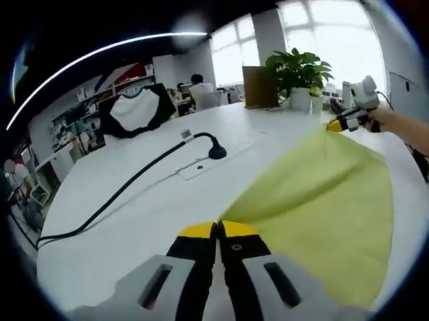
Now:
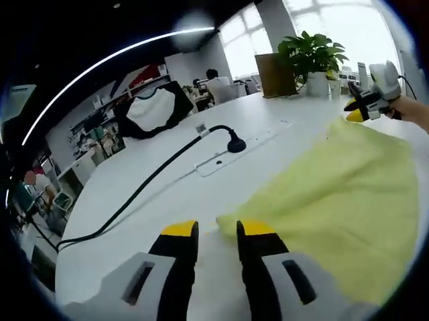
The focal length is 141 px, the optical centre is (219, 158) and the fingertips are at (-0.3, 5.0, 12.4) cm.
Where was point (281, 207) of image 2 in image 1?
[261, 211]
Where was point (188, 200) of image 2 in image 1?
[170, 202]
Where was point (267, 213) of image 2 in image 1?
[248, 217]
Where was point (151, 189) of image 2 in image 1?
[133, 189]
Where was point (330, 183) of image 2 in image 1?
[307, 190]
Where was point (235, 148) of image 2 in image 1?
[216, 155]
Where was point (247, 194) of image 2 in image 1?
[228, 199]
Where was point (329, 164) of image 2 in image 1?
[306, 173]
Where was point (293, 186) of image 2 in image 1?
[272, 192]
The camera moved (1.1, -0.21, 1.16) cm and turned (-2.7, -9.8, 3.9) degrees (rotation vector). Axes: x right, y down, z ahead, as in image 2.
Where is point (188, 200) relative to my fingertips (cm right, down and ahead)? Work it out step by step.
In image 1: (170, 202)
Lens distortion: too large to triangulate
Estimated depth ≈ 19.4 cm
Right of the camera ≈ -4.5 cm
Down from the camera ≈ 6.1 cm
From the fingertips = (right, down, depth) - fingertips = (-4.5, 6.1, 19.4) - (-0.3, 5.0, 12.4) = (-4.2, 1.1, 7.0) cm
Between the fingers? no
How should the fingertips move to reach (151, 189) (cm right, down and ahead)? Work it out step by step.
In image 1: (133, 189)
Lens distortion: too large to triangulate
Estimated depth ≈ 24.3 cm
Right of the camera ≈ -13.0 cm
Down from the camera ≈ 5.9 cm
From the fingertips = (right, down, depth) - fingertips = (-13.0, 5.9, 24.3) - (-0.3, 5.0, 12.4) = (-12.7, 0.9, 11.9) cm
Between the fingers? no
